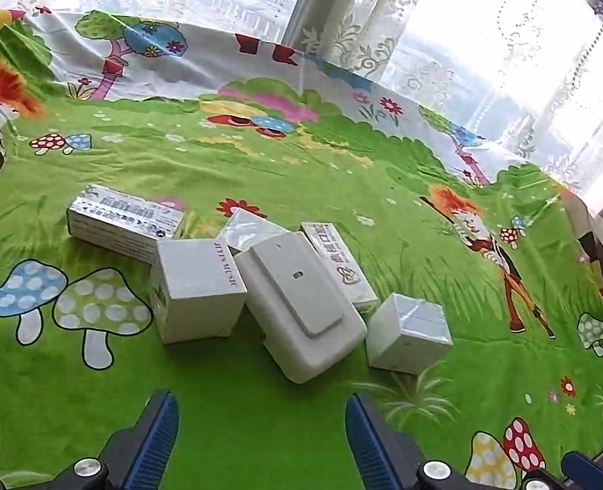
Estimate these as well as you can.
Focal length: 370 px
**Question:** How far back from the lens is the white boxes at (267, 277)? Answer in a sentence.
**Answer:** From the viewpoint of this photo, the white boxes at (267, 277) is 20 centimeters away.

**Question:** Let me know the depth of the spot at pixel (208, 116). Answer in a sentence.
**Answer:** The estimated depth of the spot at pixel (208, 116) from the camera is 40 centimeters.

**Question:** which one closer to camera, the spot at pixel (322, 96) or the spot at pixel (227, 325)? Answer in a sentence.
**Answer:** For the spot at pixel (322, 96) versus the spot at pixel (227, 325), closer to the camera is the spot at pixel (227, 325).

